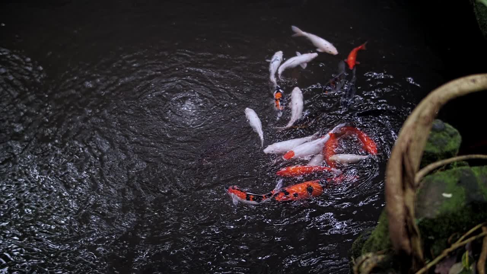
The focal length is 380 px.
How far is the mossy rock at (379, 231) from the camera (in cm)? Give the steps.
Edges: (385, 212), (362, 252)
Real size ~ 26.6 cm
Apparent size = sqrt((385 - 362)**2 + (252 - 212)**2) = 46 px
Distance = focal length * real size / apparent size = 380 * 26.6 / 46 = 219.7 cm
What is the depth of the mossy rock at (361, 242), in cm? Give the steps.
Edges: (367, 228), (351, 259)
Real size ~ 24.2 cm
Apparent size = sqrt((367 - 351)**2 + (259 - 228)**2) = 35 px
Distance = focal length * real size / apparent size = 380 * 24.2 / 35 = 262.7 cm
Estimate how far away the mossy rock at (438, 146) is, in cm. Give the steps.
Edges: (437, 119), (421, 168)
Real size ~ 30.8 cm
Apparent size = sqrt((437 - 421)**2 + (168 - 119)**2) = 52 px
Distance = focal length * real size / apparent size = 380 * 30.8 / 52 = 225.1 cm
